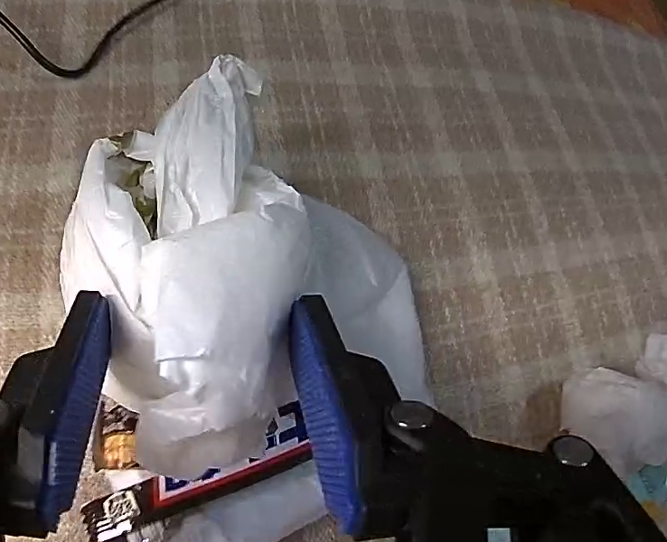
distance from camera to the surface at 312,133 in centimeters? around 21.6cm
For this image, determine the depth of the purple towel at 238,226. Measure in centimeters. can't see any purple towel
